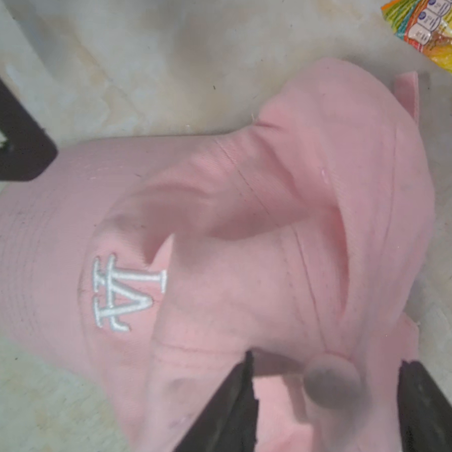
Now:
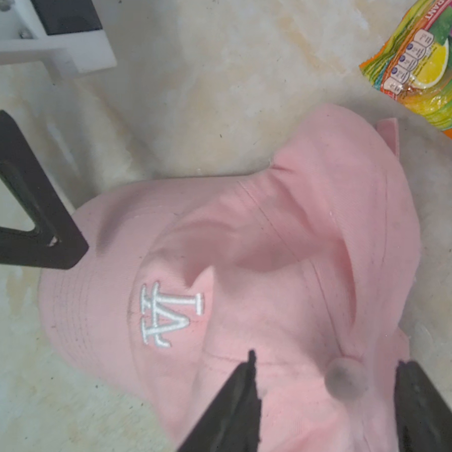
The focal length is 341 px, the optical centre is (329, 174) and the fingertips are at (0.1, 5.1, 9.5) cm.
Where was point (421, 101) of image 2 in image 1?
out of view
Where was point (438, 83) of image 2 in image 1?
out of view
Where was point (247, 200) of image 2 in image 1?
[224, 161]
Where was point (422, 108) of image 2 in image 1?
out of view
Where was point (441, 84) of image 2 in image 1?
out of view
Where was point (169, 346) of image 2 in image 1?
[128, 330]
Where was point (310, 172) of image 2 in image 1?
[302, 131]
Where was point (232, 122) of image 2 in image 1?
[227, 72]
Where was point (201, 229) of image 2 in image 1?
[168, 194]
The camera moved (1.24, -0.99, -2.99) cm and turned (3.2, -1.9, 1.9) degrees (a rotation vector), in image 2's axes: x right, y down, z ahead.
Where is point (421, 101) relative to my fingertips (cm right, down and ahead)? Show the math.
In image 1: out of view, so can't triangulate
Depth ≈ 21.4 cm
Right of the camera ≈ 5.8 cm
Down from the camera ≈ -4.3 cm
From the fingertips = (right, down, depth) - fingertips = (5.8, -4.3, 21.4) - (0.1, 5.1, 9.5) = (5.7, -9.4, 11.9) cm
Between the fingers? no
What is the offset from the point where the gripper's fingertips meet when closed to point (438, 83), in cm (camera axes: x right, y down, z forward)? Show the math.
In image 1: out of view, so can't triangulate
Depth ≈ 21.0 cm
Right of the camera ≈ 6.8 cm
Down from the camera ≈ -5.2 cm
From the fingertips = (right, down, depth) - fingertips = (6.8, -5.2, 21.0) - (0.1, 5.1, 9.5) = (6.7, -10.3, 11.5) cm
Between the fingers? no
